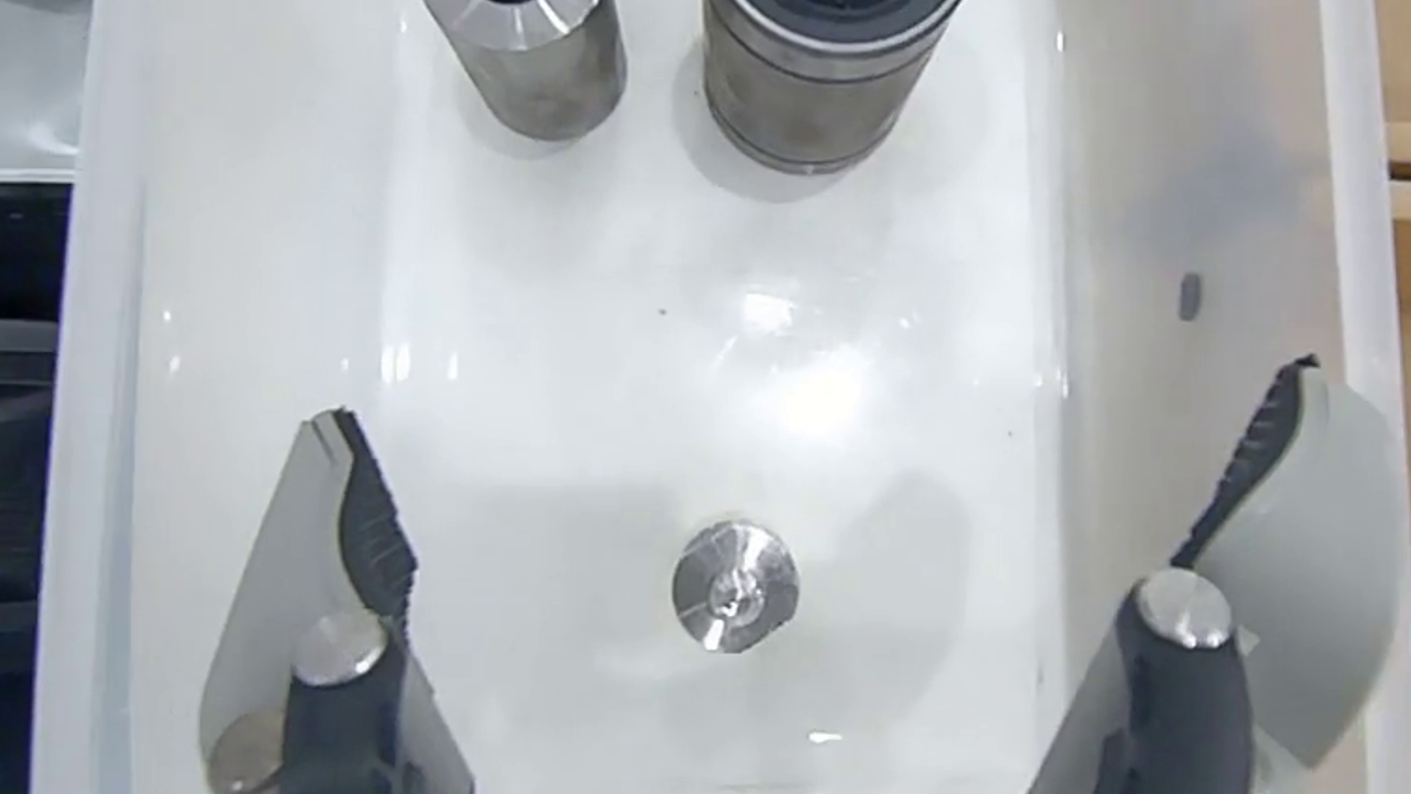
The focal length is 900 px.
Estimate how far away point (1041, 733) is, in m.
0.224
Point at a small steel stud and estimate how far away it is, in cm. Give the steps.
Pixel: (736, 587)
Edge pixels: (678, 621), (787, 548)
Apparent size = √((787 − 678)² + (621 − 548)²) = 131 px
Physical size ≈ 2.5 cm
Distance = focal length × physical size / apparent size = 900 × 2.5 / 131 = 17.2 cm
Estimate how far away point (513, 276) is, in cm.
22.2
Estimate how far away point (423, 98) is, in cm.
22.3
